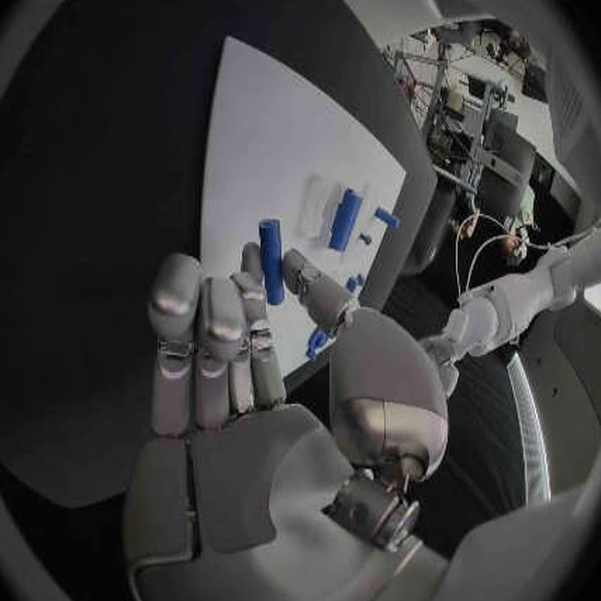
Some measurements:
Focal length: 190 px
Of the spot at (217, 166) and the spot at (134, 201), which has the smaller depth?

spot at (134, 201)

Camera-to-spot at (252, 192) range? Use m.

0.145

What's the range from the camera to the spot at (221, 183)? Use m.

0.123

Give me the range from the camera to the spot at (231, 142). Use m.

0.111

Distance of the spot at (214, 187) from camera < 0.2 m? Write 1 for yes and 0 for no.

1

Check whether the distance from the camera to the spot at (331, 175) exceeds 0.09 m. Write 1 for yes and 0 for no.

1

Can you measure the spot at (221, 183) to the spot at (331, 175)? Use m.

0.126

